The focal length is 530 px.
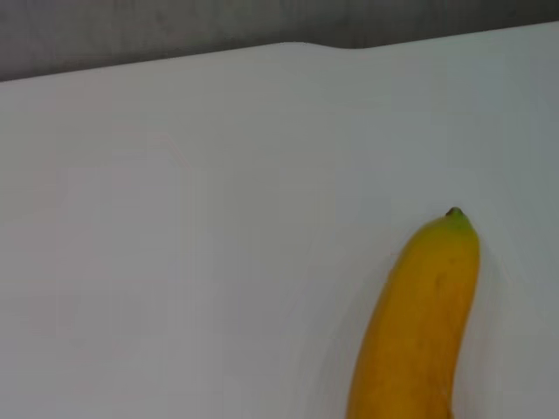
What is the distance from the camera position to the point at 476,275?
0.241 m

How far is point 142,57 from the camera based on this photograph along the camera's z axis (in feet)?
1.273

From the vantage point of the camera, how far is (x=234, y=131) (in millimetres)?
332

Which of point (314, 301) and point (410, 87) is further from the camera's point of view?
point (410, 87)

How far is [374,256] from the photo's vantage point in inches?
10.36

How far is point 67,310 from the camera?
257 mm

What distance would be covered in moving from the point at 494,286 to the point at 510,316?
0.016 meters

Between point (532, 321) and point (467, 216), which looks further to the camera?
point (467, 216)

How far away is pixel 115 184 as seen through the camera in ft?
1.014

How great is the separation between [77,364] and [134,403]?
35 mm

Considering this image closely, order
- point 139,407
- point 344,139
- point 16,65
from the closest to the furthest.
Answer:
point 139,407
point 344,139
point 16,65

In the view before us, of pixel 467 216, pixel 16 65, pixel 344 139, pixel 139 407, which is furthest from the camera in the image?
pixel 16 65

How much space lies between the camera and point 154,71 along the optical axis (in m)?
0.374

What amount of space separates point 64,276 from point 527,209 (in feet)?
0.782

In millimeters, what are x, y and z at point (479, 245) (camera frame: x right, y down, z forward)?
(101, 17, 263)

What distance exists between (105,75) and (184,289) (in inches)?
7.51

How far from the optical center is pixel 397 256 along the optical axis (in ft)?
0.857

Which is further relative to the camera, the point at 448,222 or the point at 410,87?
the point at 410,87

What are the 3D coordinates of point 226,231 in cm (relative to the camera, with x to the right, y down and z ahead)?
(-2.5, 1.1, 28.1)

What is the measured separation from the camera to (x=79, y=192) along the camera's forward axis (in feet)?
1.009

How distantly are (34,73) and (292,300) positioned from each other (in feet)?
0.877

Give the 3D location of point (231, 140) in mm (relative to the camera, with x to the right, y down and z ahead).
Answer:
(-26, -44, 326)

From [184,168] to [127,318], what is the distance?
10.0 cm
